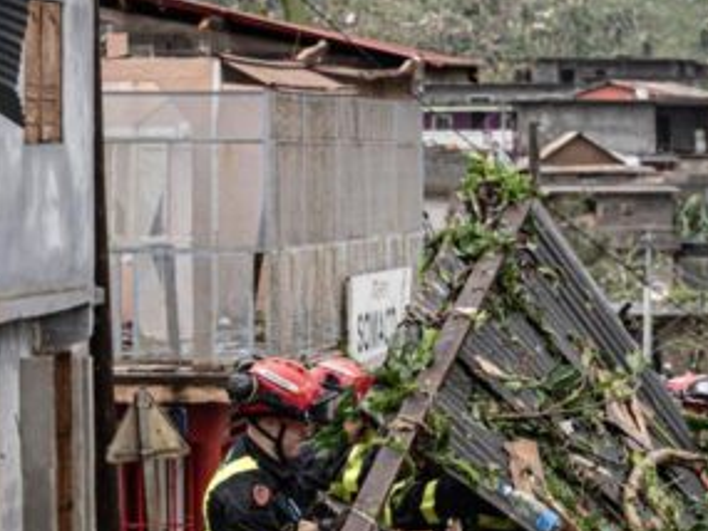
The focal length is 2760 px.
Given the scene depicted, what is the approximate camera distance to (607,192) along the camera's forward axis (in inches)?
2209

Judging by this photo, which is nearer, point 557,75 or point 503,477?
point 503,477

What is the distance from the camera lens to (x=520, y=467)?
1078 cm

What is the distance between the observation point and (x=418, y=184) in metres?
33.5

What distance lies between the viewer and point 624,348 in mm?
12738

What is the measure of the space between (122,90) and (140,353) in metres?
2.53

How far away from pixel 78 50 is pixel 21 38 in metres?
5.08

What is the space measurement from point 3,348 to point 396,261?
35.3 ft

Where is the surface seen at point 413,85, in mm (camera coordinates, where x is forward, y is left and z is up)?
(33075, -713, 2143)

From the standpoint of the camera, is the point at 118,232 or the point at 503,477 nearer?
the point at 503,477

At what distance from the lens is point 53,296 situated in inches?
879

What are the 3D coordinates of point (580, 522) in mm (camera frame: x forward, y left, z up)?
(10825, -886, -1012)

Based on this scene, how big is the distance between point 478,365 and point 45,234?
38.0ft

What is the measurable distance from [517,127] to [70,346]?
41257 millimetres

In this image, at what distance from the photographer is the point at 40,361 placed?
64.3ft

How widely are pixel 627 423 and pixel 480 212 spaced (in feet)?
3.90

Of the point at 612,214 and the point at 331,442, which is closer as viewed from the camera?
the point at 331,442

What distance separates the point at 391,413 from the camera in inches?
410

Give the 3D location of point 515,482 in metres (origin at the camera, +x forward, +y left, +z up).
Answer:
(10.63, -0.62, -0.84)

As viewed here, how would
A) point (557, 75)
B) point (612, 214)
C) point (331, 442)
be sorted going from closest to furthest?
point (331, 442) → point (612, 214) → point (557, 75)

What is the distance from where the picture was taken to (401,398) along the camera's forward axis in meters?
10.5

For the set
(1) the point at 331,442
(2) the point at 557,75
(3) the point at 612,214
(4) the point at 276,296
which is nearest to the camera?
(1) the point at 331,442

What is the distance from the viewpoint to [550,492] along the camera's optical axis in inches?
426
